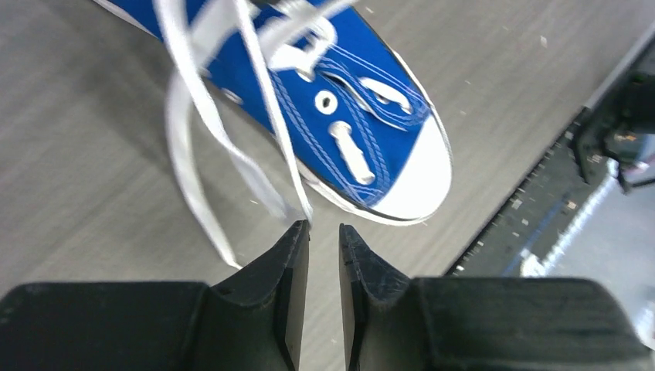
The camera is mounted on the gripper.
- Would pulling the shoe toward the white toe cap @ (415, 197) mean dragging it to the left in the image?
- no
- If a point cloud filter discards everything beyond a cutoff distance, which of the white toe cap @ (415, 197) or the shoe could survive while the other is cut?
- the shoe
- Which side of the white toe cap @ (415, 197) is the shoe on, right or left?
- left
